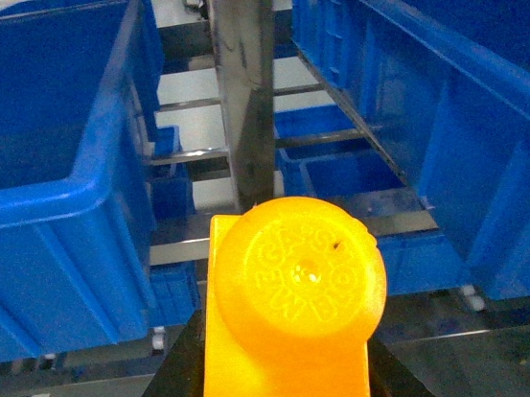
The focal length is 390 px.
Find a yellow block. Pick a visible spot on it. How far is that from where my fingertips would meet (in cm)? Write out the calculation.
Where the fingertips would meet: at (269, 325), depth ≈ 10.0 cm
Yellow block: at (297, 278), depth ≈ 6.5 cm
Forward = object depth − fingertip depth = 6.5 − 10.0 = -3.5 cm
Right of the fingertips ≈ 0.2 cm
Down from the fingertips ≈ -1.6 cm
Total distance = √(forward² + right² + down²) = √((-3.5)² + 0.2² + (-1.6)²) = 3.9 cm
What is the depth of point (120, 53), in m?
0.344
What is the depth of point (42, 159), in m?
0.612
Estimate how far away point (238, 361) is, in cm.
6.9
